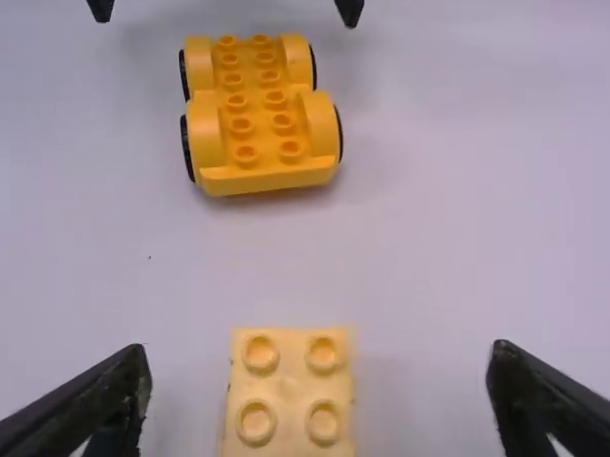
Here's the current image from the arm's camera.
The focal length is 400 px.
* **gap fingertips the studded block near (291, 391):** 1.0 cm.
